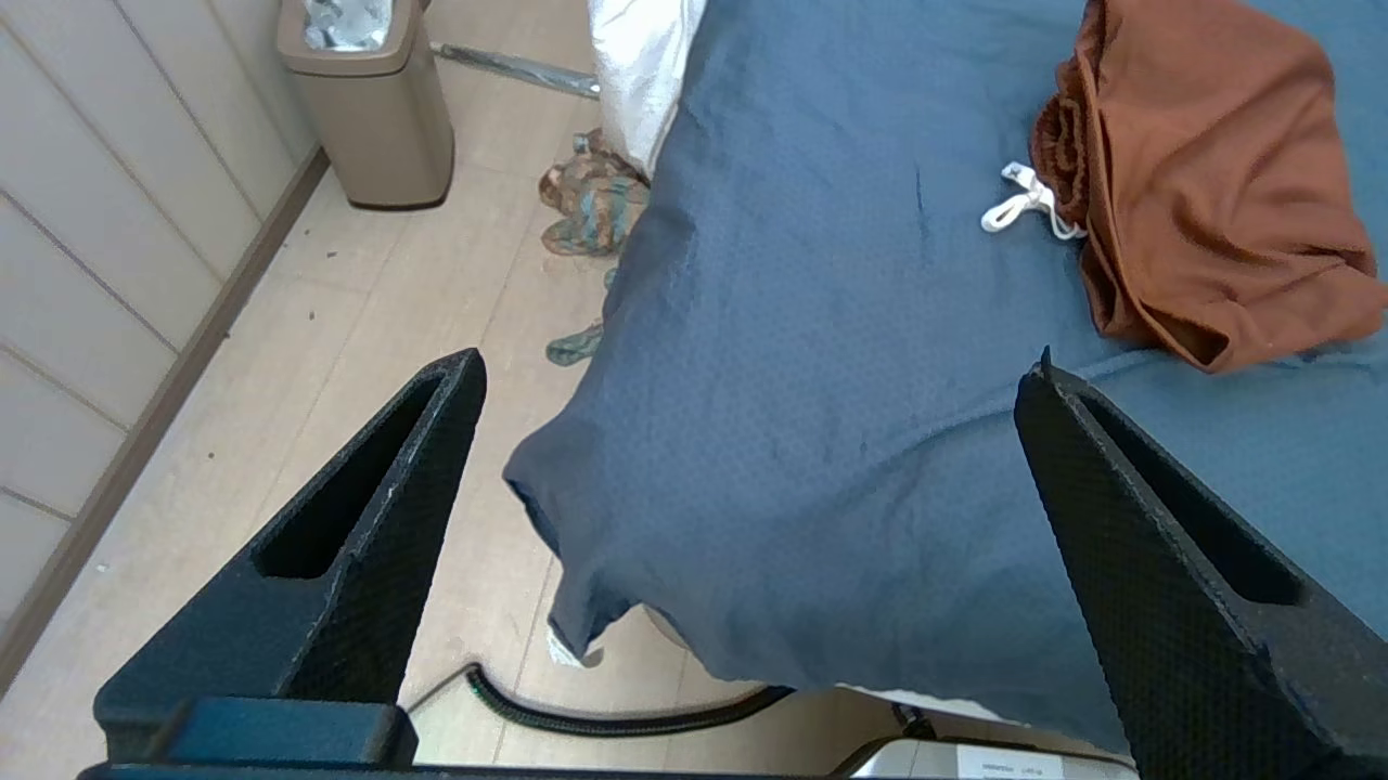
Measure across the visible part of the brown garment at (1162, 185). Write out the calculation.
Real span ≈ 19.1 cm
Edges: (1059, 211), (1340, 141)
Apparent span = √((1340 - 1059)² + (211 - 141)²) = 290 px
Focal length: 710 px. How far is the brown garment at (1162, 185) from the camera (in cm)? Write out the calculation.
Depth = focal length × real span / apparent span = 710 × 19.1 / 290 = 46.8 cm
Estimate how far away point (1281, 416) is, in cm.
41.7
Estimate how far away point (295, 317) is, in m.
0.96
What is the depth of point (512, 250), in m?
1.13
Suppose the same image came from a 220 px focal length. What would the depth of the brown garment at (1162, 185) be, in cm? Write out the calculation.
Depth = focal length × real span / apparent span = 220 × 19.1 / 290 = 14.5 cm
